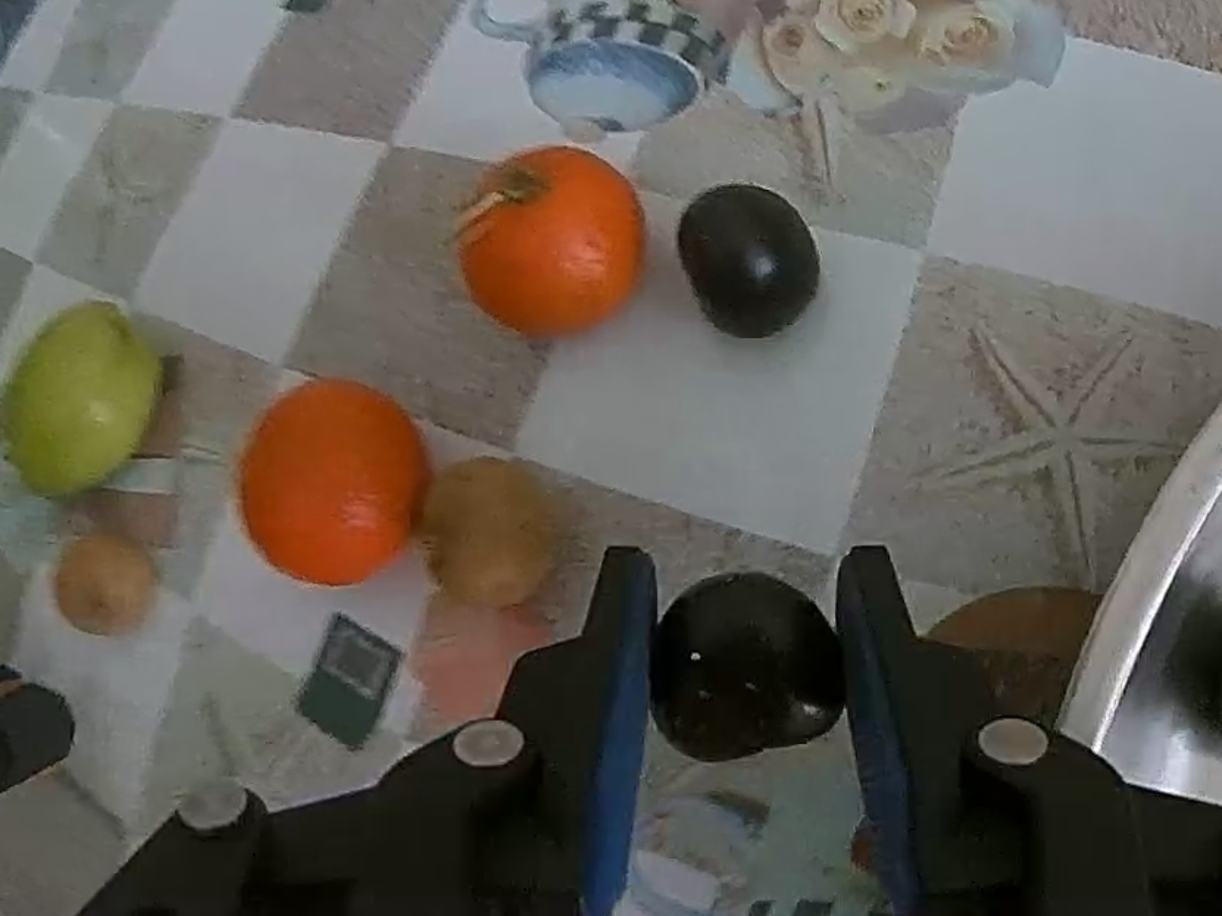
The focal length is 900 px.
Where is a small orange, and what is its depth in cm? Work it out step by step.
Pixel: (547, 238)
Edge pixels: (549, 147), (549, 335)
Apparent span = 335 - 147 = 188 px
Physical span ~ 3.5 cm
Distance = focal length * physical span / apparent span = 900 * 3.5 / 188 = 16.8 cm
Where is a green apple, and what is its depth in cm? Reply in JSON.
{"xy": [81, 390], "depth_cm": 17.0}
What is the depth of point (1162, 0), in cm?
18.4
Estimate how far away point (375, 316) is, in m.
0.195
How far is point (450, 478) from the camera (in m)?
0.154
